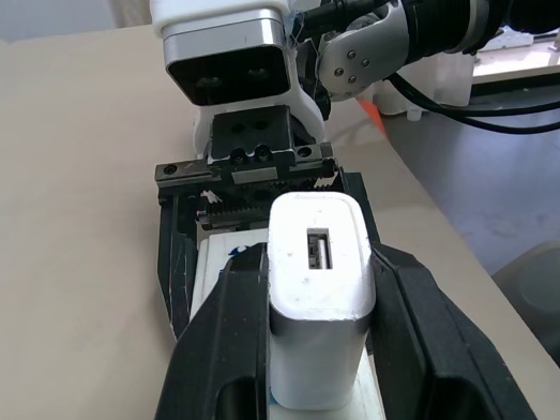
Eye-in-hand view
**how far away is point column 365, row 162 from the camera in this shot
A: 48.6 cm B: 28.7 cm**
B

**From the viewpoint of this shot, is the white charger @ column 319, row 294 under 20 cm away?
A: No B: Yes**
B

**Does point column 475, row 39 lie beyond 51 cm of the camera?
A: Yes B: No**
B

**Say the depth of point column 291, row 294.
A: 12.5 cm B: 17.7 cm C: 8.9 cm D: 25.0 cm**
C

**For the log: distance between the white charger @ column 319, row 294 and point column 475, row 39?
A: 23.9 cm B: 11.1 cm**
A

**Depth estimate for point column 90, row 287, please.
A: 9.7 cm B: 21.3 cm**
B

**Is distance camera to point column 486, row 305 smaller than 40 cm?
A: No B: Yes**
B

